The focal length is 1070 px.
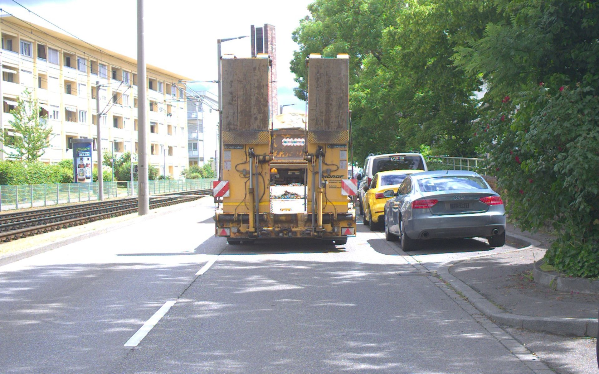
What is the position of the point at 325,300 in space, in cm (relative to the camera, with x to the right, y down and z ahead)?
(32, 132, 1216)

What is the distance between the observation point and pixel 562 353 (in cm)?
868

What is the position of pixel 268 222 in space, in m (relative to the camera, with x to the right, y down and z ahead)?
(-0.51, 0.68, 18.75)

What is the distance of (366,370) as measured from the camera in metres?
8.06

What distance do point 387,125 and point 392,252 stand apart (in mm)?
24081

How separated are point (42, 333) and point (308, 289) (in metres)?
4.35

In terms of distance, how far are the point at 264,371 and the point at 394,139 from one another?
34995 mm

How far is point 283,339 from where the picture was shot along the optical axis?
9495 mm

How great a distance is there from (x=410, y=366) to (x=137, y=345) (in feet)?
7.90

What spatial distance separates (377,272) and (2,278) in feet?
17.3

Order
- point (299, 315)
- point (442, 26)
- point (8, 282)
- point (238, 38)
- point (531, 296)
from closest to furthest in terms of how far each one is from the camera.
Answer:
point (299, 315) < point (531, 296) < point (8, 282) < point (442, 26) < point (238, 38)

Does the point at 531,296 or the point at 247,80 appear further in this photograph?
the point at 247,80

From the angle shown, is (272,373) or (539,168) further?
(539,168)

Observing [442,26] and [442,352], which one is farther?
[442,26]

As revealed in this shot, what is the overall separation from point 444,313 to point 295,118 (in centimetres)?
1926

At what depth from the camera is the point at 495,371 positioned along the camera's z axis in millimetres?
8093

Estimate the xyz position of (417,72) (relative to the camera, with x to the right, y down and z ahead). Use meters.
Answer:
(4.40, -4.03, 39.27)

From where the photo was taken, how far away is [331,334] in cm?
976

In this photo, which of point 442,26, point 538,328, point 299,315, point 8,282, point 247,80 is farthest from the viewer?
point 442,26

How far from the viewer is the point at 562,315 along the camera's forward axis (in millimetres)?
10067

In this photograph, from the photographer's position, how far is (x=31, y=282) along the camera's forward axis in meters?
14.3

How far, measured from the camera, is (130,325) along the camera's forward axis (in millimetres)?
10401

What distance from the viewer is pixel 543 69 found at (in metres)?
12.6
